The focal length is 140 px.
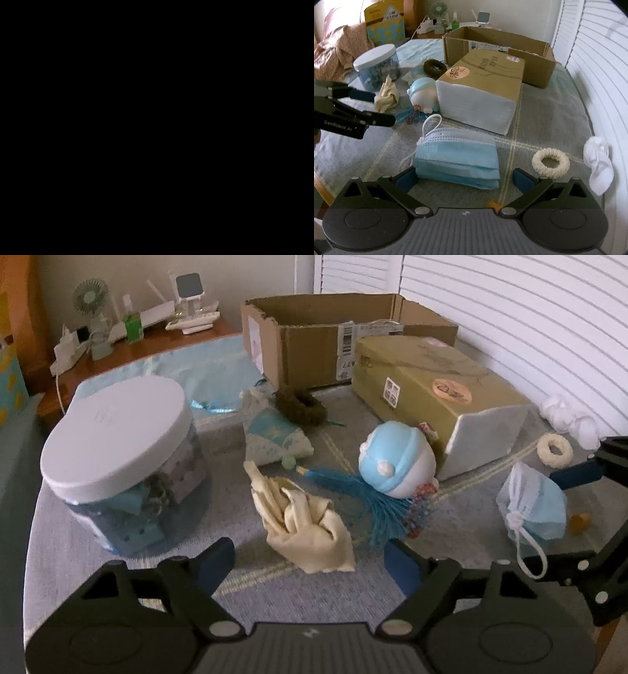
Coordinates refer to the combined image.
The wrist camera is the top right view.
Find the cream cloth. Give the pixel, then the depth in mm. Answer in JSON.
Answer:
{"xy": [386, 96], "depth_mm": 198}

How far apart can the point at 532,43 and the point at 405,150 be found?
365 millimetres

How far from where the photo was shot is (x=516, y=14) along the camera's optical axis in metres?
0.634

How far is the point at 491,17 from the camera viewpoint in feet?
2.302

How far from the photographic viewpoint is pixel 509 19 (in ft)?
2.205

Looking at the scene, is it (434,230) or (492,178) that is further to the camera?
(492,178)

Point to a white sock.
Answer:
(598, 165)

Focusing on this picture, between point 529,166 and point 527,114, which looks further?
point 527,114

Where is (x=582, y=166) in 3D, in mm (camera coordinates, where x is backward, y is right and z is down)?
(-148, 157, 44)

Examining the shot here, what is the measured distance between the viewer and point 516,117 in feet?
0.665

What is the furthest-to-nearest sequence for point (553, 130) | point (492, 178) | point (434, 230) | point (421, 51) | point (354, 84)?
point (421, 51) > point (354, 84) > point (553, 130) > point (492, 178) > point (434, 230)

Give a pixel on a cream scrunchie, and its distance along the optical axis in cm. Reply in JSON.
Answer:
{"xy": [550, 162], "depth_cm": 15.2}

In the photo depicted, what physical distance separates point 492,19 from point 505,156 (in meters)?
0.947

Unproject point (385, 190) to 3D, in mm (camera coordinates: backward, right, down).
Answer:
(-68, -44, 30)

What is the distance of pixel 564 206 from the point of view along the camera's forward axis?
0.157ft

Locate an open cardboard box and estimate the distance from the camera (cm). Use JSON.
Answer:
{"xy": [535, 59], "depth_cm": 20.9}

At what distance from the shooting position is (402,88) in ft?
0.817

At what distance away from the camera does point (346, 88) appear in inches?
6.61

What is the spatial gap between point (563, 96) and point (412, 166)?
286mm

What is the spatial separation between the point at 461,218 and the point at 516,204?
0.084 ft

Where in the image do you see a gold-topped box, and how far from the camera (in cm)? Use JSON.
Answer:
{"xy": [480, 86], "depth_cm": 14.9}

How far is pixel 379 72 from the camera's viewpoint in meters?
0.235
